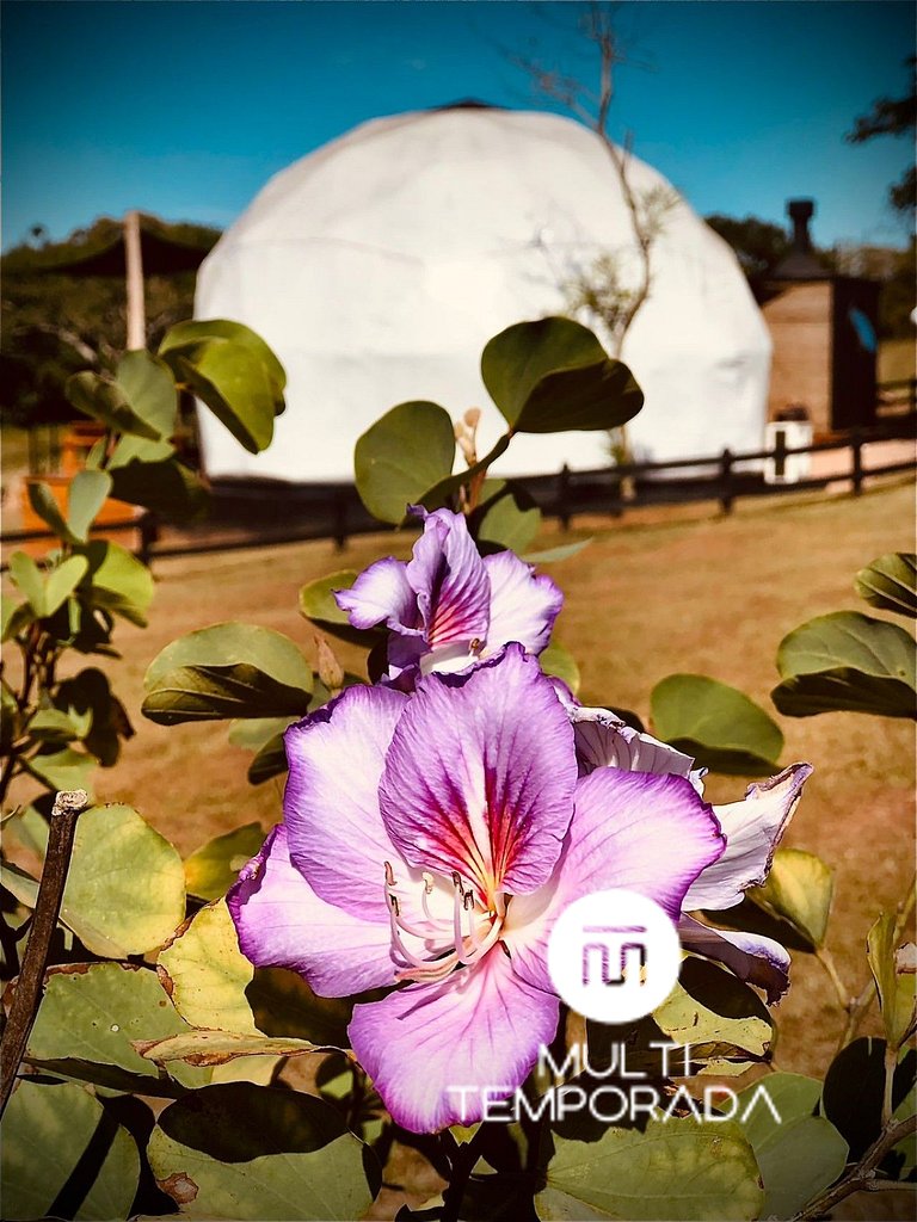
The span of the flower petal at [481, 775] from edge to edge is 3.9cm.
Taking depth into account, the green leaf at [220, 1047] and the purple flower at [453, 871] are 6.1cm apart.
